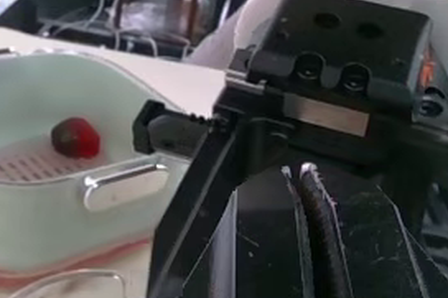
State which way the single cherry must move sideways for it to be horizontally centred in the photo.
Right

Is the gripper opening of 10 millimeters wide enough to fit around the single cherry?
No

